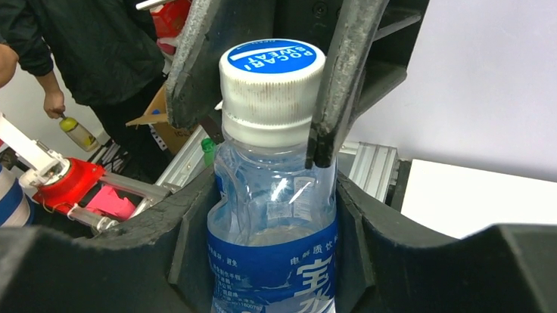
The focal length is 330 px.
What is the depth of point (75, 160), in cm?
92.8
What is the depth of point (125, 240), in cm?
6.5
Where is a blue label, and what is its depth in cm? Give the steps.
Position in the image: (269, 56)
Opposite edges: (228, 56), (316, 56)
Apparent size = 316 − 228 = 88 px
Physical size ≈ 2.4 cm
Distance from the camera = focal length × physical size ÷ apparent size = 330 × 2.4 ÷ 88 = 9.0 cm
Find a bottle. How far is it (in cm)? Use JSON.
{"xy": [271, 218], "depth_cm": 9.2}
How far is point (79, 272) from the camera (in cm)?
4.5
